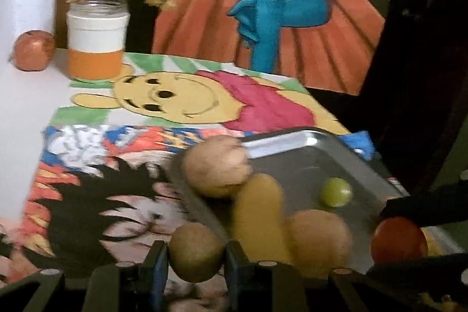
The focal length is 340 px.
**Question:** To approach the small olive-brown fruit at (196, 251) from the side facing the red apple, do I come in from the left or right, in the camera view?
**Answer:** left

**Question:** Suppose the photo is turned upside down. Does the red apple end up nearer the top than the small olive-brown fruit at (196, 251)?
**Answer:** no

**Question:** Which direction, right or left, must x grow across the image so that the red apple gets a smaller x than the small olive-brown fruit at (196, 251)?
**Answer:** right

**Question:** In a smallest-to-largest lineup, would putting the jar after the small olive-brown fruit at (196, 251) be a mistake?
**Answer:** no

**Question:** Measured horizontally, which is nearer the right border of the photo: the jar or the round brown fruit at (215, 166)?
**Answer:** the round brown fruit

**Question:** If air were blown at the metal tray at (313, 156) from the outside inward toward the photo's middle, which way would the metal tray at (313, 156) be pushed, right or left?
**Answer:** left

